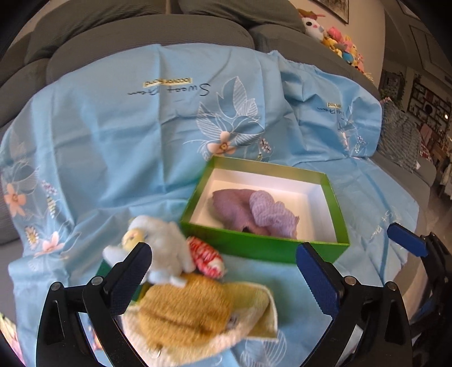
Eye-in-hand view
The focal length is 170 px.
the smaller red-and-white soft toy - width (centimeters) = 3.8
the smaller red-and-white soft toy seen at (206,260)–the light-blue floral sheet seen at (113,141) distance (centimeters) = 28.7
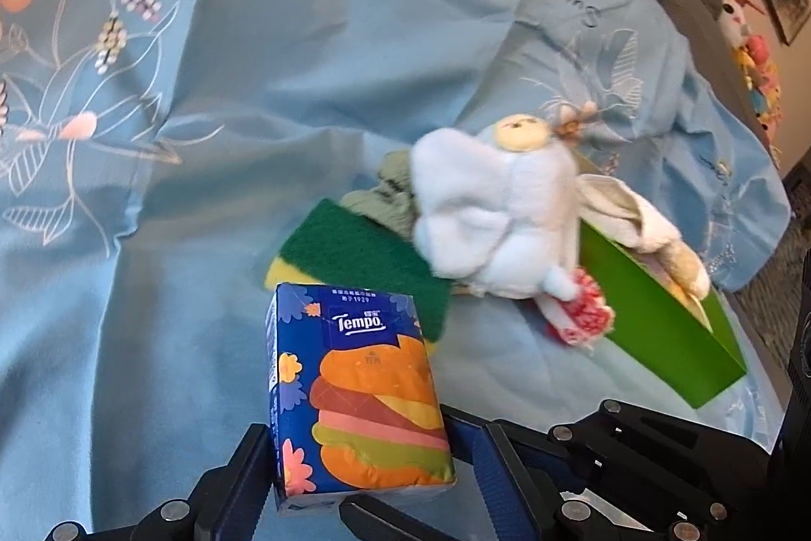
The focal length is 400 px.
the tissue pack - width (centimeters) = 5.1
the blue bedsheet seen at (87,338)–the green box seen at (675,331) distance (centimeters) = 39.9
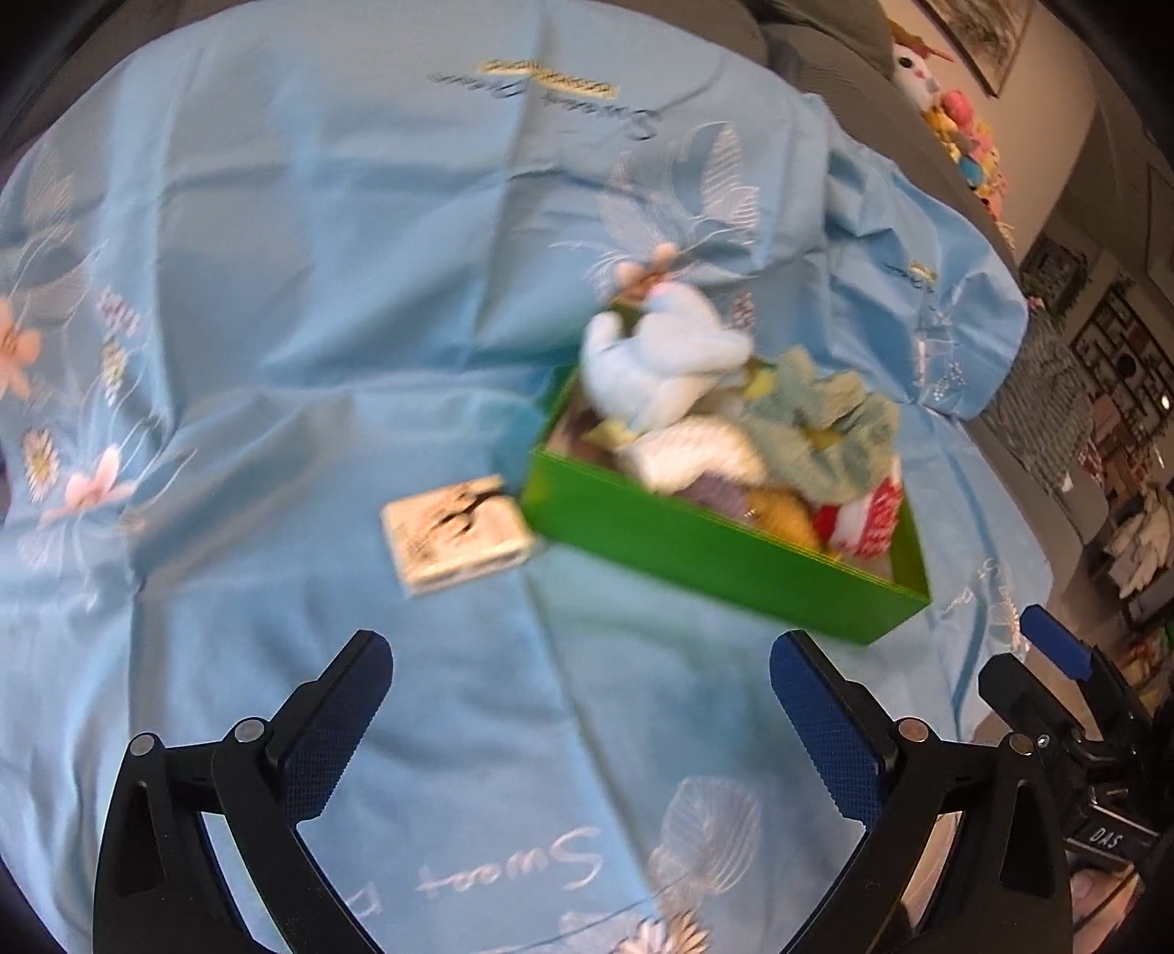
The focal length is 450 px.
the pale blue plush seen at (668,360)–the white knit cloth seen at (690,456) distance (centimeters) = 5.7
